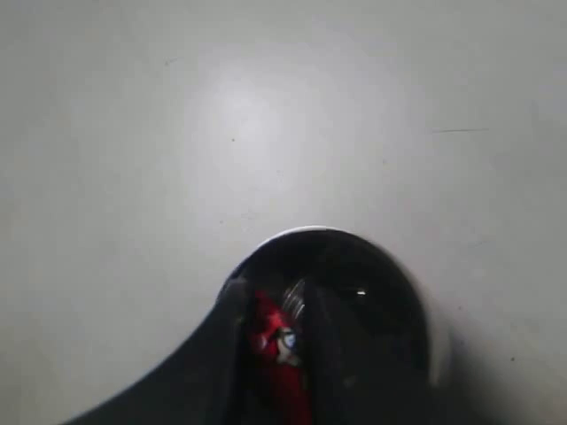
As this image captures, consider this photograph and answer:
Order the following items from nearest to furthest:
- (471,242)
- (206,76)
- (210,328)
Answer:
(210,328), (471,242), (206,76)

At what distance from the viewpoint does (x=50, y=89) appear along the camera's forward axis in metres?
0.338

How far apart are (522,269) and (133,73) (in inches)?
10.55

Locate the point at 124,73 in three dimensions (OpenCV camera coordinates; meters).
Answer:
(-0.112, -0.085, 0.314)

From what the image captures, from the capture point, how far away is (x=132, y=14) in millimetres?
334

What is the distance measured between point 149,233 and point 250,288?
0.163m

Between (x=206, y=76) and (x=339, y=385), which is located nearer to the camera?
(x=339, y=385)

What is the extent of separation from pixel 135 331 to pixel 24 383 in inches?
3.03

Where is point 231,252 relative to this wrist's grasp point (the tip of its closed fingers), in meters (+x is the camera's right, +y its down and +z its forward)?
(-0.026, 0.000, 0.112)

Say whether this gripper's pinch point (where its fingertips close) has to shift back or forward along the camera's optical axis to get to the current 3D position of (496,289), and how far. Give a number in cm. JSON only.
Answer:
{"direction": "forward", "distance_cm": 6.2}

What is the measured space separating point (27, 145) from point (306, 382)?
1.004ft

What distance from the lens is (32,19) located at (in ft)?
1.255

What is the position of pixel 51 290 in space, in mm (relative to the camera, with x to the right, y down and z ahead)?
(-139, 59, 267)

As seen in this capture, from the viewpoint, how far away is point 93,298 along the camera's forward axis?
10.00 inches

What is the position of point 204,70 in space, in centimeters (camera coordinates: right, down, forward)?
(-5.1, -8.1, 28.7)

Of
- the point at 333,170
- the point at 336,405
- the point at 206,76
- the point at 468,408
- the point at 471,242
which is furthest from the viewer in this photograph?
the point at 206,76

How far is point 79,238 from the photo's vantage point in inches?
10.80

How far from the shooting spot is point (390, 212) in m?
0.209

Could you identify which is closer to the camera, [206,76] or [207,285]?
[207,285]

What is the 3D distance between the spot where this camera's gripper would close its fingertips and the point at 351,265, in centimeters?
2.9

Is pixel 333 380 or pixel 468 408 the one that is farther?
pixel 468 408

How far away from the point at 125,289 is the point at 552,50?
0.252 metres

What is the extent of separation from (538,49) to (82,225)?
0.892ft

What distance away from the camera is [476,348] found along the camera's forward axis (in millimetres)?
177

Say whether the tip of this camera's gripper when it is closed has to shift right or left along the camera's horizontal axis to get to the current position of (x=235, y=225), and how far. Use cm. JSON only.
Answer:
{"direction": "left", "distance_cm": 2.5}

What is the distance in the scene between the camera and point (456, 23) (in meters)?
0.232

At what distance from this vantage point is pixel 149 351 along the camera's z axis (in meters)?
0.229
